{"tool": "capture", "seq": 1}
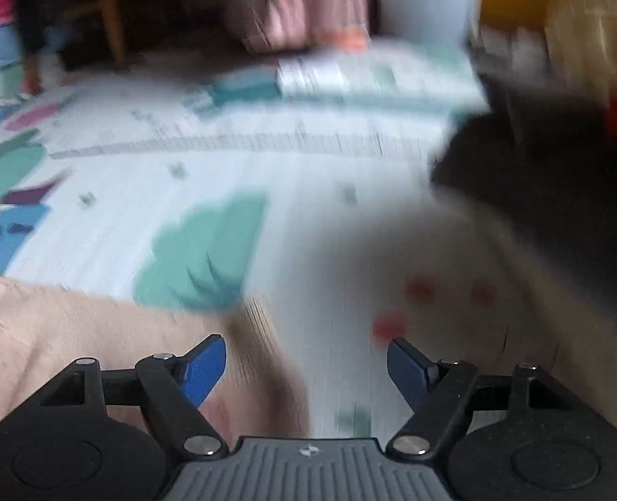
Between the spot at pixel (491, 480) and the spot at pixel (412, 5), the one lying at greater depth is the spot at pixel (412, 5).
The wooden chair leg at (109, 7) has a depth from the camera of 26.2 inches.
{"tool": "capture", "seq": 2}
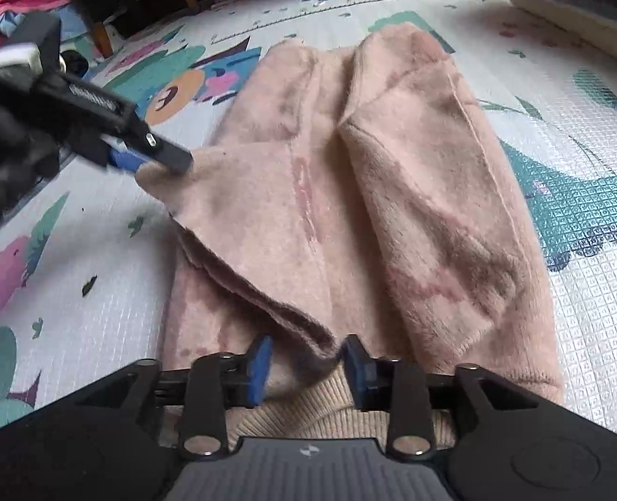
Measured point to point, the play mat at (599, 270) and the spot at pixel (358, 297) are 6.4 inches apart.
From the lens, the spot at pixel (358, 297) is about 8.0 inches away.
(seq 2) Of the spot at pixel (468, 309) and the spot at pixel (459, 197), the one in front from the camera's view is the spot at pixel (468, 309).
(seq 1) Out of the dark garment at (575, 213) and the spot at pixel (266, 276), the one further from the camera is the spot at pixel (266, 276).
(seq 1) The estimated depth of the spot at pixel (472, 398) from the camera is 3.0 inches.
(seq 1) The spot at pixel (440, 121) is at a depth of 17.5 inches.
